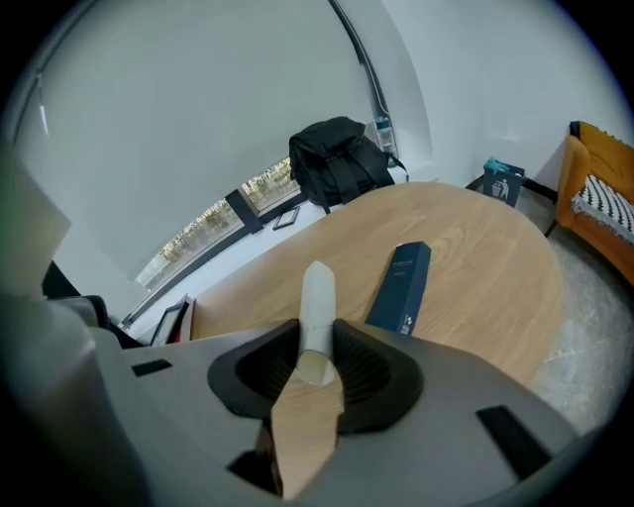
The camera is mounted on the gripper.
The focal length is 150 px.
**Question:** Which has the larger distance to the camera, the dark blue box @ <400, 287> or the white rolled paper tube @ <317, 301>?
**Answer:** the dark blue box

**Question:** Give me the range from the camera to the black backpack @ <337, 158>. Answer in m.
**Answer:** approx. 0.505 meters

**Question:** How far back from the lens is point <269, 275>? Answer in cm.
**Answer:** approx. 32.5 centimeters

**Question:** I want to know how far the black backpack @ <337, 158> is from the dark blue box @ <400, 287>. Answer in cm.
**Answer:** approx. 52.0 centimeters

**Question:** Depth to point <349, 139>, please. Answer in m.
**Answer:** approx. 0.480 meters

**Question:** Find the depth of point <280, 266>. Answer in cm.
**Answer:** approx. 33.4 centimeters

